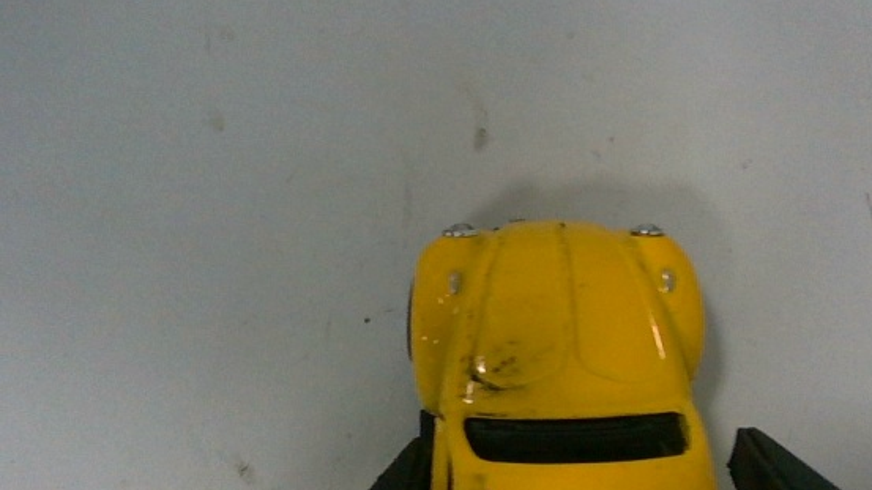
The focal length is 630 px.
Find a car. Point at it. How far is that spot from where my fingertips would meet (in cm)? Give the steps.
Where the fingertips would meet: at (554, 447), depth ≈ 10.0 cm
Car: at (568, 473), depth ≈ 8.1 cm
Ahead = object depth - fingertip depth = 8.1 - 10.0 = -1.9 cm
Right of the fingertips ≈ 0.0 cm
Down from the fingertips ≈ -0.1 cm
Total distance = √(ahead² + right² + down²) = √((-1.9)² + 0.0² + (-0.1)²) = 1.9 cm
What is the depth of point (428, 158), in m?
0.12
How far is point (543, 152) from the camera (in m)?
0.13
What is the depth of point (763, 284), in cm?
13.0
